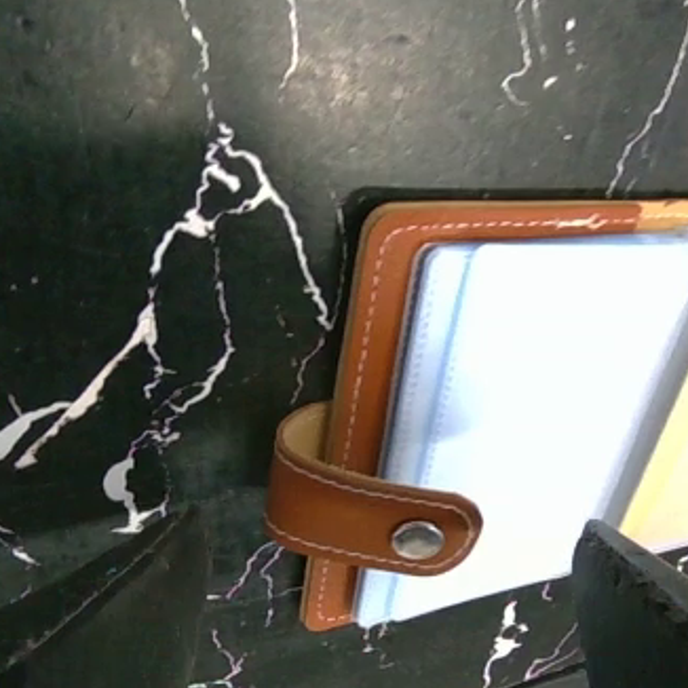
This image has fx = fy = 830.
1. Horizontally in the photo, is the path from the wallet at pixel (x=634, y=366) to the card holder at pixel (x=357, y=520) to the right or to the left?
left
2. In the image, to move the wallet at pixel (x=634, y=366) to the card holder at pixel (x=357, y=520), is the direction down or up?
down
